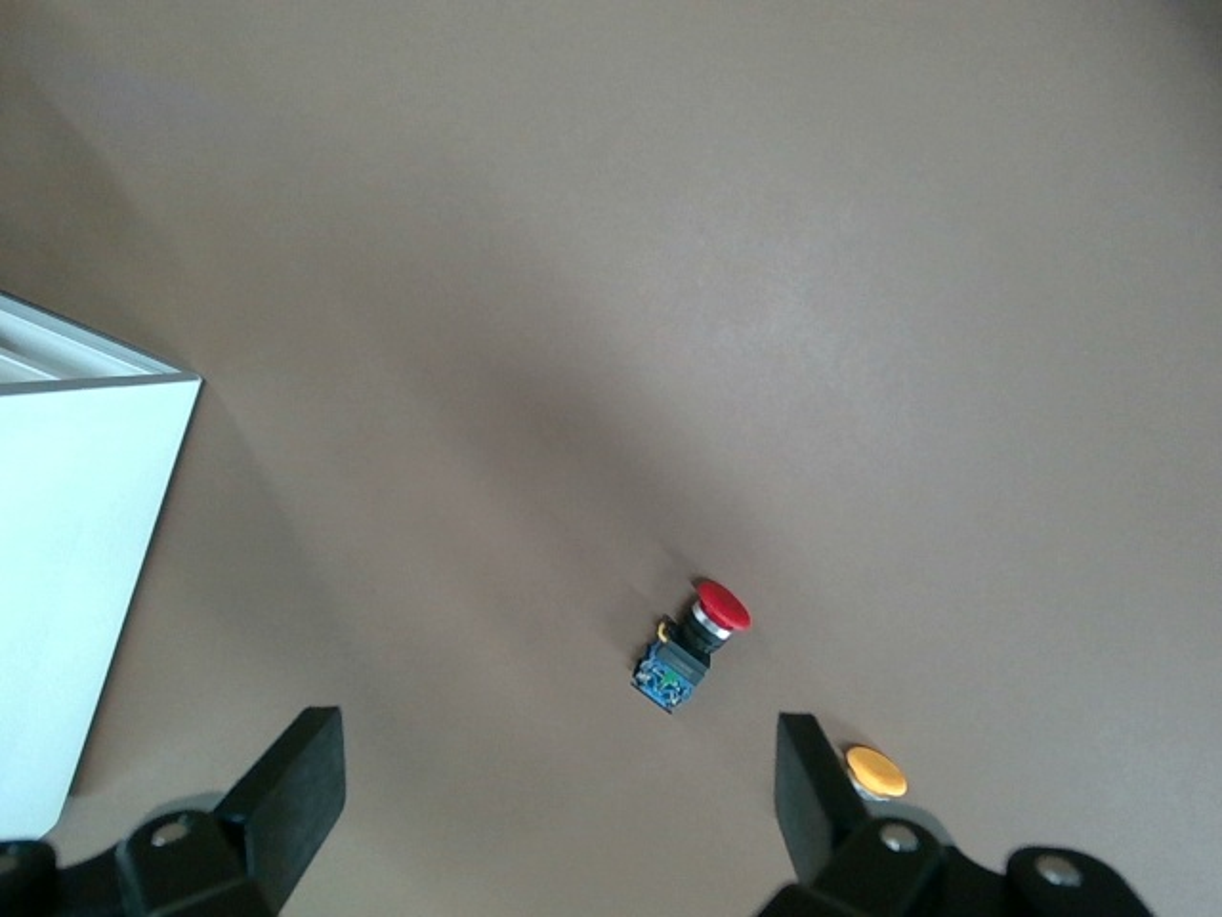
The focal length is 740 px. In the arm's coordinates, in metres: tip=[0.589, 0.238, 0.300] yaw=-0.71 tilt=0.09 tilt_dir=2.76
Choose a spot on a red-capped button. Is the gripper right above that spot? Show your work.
Red-capped button: at (728, 612)
Where the gripper would land: (636, 487)
Offset right in the image ≈ 0.056 m
Offset up in the image ≈ -0.073 m
Image right, in the arm's axes = (cos(yaw), sin(yaw)) = (cos(-0.71), sin(-0.71)) = (0.758, -0.652)
Image up, in the arm's axes = (-sin(yaw), cos(yaw)) = (0.652, 0.758)
Move = offset right × image right + offset up × image up = 0.056 × (0.758, -0.652) + (-0.073) × (0.652, 0.758) = (-0.005, -0.092) m
Target = tip + move = (0.589, 0.238) + (-0.005, -0.092) = (0.584, 0.146) m
Distance to move = √((-0.005)² + (-0.092)²) = 0.092 m
Lined up (within 0.02 m)? 0.092 ≥ 0.02, so no
